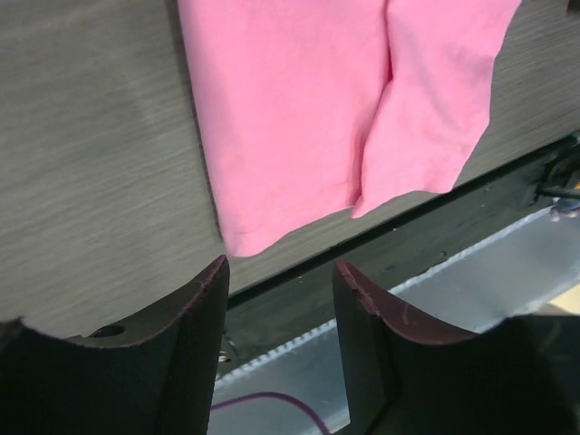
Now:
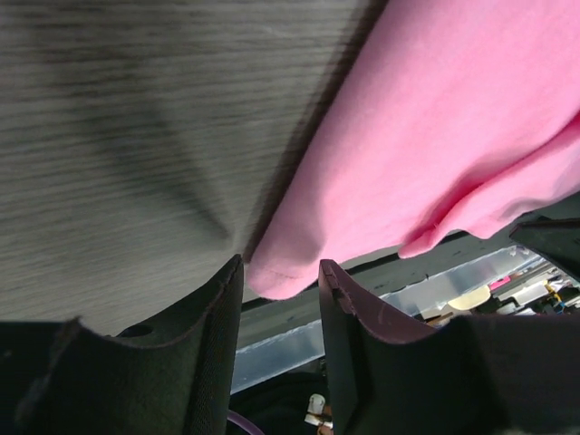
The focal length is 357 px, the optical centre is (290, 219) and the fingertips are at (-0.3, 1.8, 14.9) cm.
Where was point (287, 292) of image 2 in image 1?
[248, 247]
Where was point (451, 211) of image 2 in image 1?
[362, 167]
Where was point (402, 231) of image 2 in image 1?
[341, 195]
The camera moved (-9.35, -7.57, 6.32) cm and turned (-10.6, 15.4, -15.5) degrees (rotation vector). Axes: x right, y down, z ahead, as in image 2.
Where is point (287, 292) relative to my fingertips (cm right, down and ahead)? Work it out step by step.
Match in image 1: (248, 247)
Lens distortion: small
Without the rotation = (248, 247) rotated by (10.6, -15.4, 15.5) degrees = (148, 154)
Parallax in x = 148 − 287 = -139 px
Pixels from centre = 148 − 290 = -142 px
Depth = (focal length × move right − pixels from centre × move ahead) ÷ parallax = (357 × (-9.35) − (-142) × 6.32) ÷ (-139) = (-3337.95 − (-897.44)) ÷ (-139) = -2440.51 ÷ (-139) = 17.6 cm
Right of the camera = (x − centre x) × depth ÷ focal length = (287 − 290) × 17.6 ÷ 357 = -0.1 cm
Down from the camera = (y − centre y) × depth ÷ focal length = (292 − 219) × 17.6 ÷ 357 = 3.6 cm
From the fingertips = (right, down, depth) − fingertips = (-0.1, 3.6, 17.6) − (-0.3, 1.8, 14.9) = (0.2, 1.8, 2.7) cm
Between the fingers? no
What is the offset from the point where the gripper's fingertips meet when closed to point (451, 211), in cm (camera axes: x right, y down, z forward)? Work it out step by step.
Match in image 1: (362, 167)
Lens distortion: small
Without the rotation = (362, 167) rotated by (10.6, -15.4, 15.5) degrees = (287, 108)
Parallax in x = 287 − 451 = -164 px
Pixels from centre = 287 − 290 = -3 px
Depth = (focal length × move right − pixels from centre × move ahead) ÷ parallax = (357 × (-9.35) − (-3) × 6.32) ÷ (-164) = (-3337.95 − (-18.96)) ÷ (-164) = -3318.99 ÷ (-164) = 20.2 cm
Right of the camera = (x − centre x) × depth ÷ focal length = (451 − 290) × 20.2 ÷ 357 = 9.1 cm
Down from the camera = (y − centre y) × depth ÷ focal length = (211 − 219) × 20.2 ÷ 357 = -0.5 cm
From the fingertips = (right, down, depth) − fingertips = (9.1, -0.5, 20.2) − (-0.3, 1.8, 14.9) = (9.4, -2.3, 5.3) cm
Between the fingers? no
